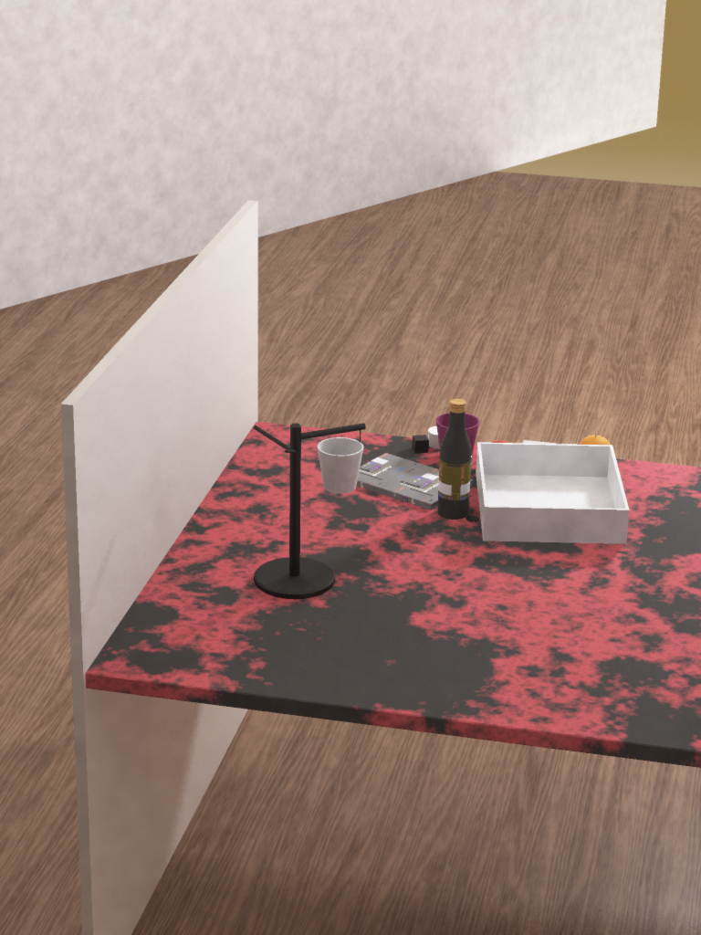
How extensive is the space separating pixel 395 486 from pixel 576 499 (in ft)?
1.16

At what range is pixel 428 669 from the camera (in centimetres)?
349.5

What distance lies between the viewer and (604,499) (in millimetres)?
4120

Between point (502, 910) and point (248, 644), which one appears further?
point (502, 910)

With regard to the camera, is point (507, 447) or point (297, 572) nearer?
point (297, 572)

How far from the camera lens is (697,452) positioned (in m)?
6.02

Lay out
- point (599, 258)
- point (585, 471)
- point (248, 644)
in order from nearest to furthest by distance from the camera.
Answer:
1. point (248, 644)
2. point (585, 471)
3. point (599, 258)

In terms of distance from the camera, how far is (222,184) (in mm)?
7560

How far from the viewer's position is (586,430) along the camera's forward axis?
242.10 inches

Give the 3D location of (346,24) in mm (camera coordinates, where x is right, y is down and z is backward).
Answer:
(-15, -1634, -7764)

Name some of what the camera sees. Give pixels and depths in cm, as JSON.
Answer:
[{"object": "bin", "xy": [550, 493], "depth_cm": 413.9}, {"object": "book", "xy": [402, 480], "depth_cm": 415.9}]

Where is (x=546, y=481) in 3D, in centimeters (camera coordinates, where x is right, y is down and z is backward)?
(39.0, 2.8, -419.1)

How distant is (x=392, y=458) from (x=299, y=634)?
0.74 m

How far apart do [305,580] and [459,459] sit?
0.42 metres

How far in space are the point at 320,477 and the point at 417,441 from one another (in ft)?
0.77

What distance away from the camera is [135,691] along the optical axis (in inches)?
136.08

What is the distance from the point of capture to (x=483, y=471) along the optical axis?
4.06 meters

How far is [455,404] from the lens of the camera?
12.965ft
